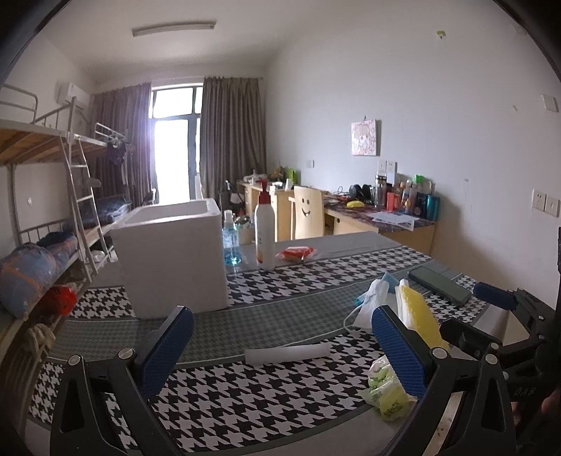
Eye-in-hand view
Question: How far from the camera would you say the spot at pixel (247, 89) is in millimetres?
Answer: 3203 mm

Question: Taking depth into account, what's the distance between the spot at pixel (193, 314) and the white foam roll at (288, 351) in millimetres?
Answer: 173 mm

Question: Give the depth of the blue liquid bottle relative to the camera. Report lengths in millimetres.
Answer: 491 mm

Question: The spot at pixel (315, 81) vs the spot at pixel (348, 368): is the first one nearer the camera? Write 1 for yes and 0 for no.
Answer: 0

